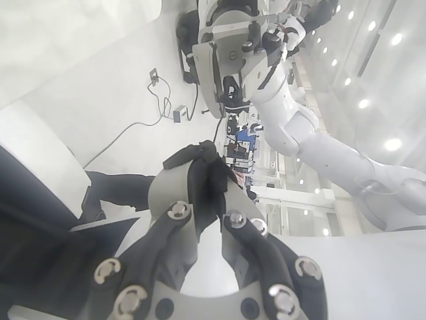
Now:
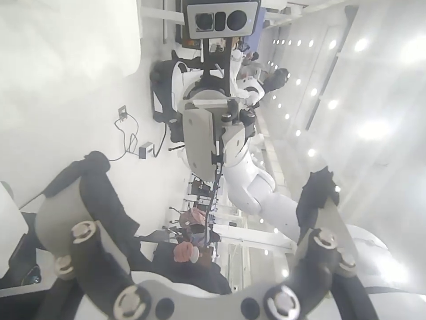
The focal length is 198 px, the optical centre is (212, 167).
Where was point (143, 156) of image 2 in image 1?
[178, 120]
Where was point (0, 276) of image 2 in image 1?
[77, 217]
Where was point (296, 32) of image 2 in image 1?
out of view
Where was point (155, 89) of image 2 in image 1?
[183, 47]
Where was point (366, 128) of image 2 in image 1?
out of view
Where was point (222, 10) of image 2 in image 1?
out of view
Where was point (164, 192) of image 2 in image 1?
hidden
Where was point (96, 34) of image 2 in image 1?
out of view
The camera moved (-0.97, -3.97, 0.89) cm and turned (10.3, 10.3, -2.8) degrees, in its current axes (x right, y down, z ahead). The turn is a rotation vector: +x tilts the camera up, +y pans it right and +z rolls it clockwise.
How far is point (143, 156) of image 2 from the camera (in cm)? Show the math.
In image 1: (178, 120)
Lens distortion: small
With the camera's turn undone = (178, 120) rotated by (-10.3, -10.3, 2.8) degrees = (143, 153)
Parallax in y = 153 - 156 = -3 px, too small to triangulate
Depth: about 227.1 cm
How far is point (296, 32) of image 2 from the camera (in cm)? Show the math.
In image 1: out of view, so can't triangulate
Depth: about 664.7 cm
